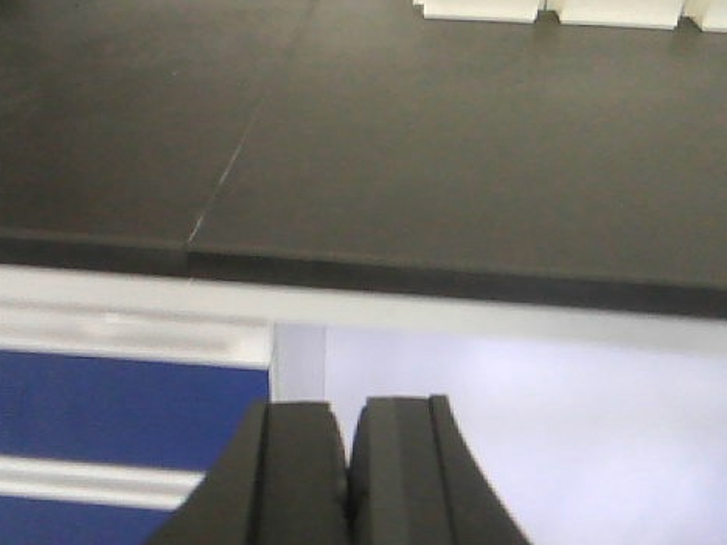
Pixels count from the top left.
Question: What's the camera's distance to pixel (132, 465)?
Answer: 23.1 inches

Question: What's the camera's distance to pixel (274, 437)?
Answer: 4.4 inches

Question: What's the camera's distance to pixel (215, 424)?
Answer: 21.9 inches

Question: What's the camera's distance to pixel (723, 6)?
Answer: 33.8 inches

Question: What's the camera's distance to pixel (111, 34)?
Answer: 31.4 inches

